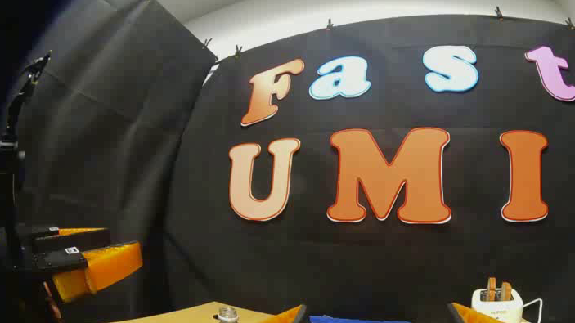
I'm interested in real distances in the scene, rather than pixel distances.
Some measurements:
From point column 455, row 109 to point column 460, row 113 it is 2cm.
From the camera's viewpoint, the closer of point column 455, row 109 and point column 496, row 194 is point column 496, row 194.
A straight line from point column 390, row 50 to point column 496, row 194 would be 71cm long.
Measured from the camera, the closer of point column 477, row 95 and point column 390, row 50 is point column 477, row 95.
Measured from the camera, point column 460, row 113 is 64cm away.
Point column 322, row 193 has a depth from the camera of 79cm.
